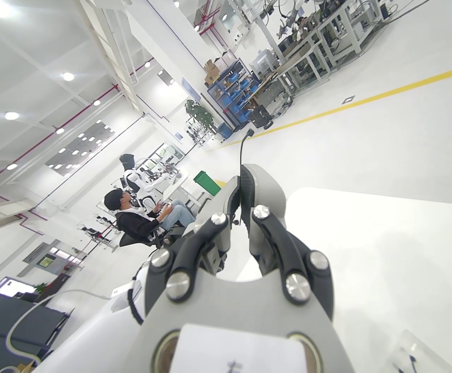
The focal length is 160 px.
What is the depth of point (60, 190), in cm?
500.3
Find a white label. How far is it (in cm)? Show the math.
Location: (204, 349)
Edges: (176, 348), (303, 348)
Size in pixels = 303 − 176 = 127 px
Actual size ≈ 3.6 cm
Depth = focal length × actual size ÷ size in pixels = 160 × 3.6 ÷ 127 = 4.5 cm
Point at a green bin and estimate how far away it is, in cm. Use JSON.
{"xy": [201, 179], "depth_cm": 262.7}
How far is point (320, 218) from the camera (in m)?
0.411
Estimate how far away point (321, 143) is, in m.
1.823
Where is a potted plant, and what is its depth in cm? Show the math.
Location: (193, 109)
Edges: (185, 102), (214, 126)
Size in pixels = √((214 − 185)² + (126 − 102)²) = 38 px
Actual size ≈ 118.2 cm
Depth = focal length × actual size ÷ size in pixels = 160 × 118.2 ÷ 38 = 497.7 cm
